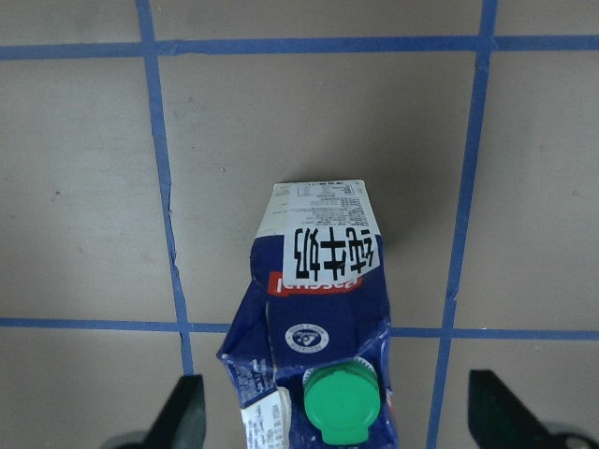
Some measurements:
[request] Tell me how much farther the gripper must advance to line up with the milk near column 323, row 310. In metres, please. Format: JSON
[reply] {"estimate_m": 0.036}
